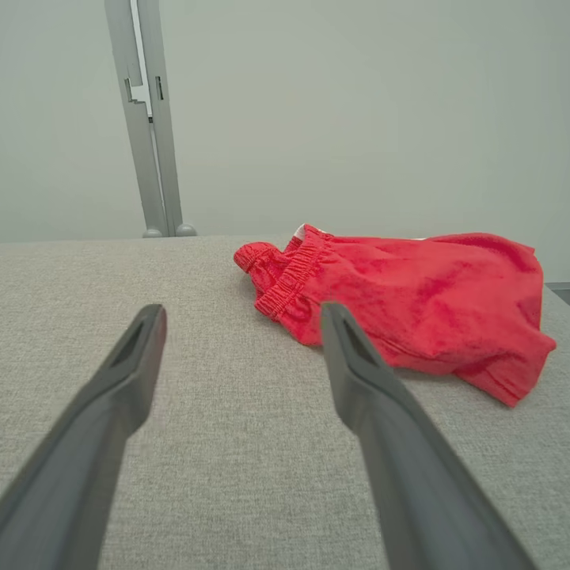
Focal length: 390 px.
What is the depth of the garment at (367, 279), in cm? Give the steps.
Real size ~ 19.5 cm
Edges: (247, 243), (541, 332)
Size in the image = sqrt((541 - 247)**2 + (332 - 243)**2) = 307 px
Distance from the camera = focal length * real size / size in the image = 390 * 19.5 / 307 = 24.8 cm
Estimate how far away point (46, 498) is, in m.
0.057
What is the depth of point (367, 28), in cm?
56.0
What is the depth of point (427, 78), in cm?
59.5
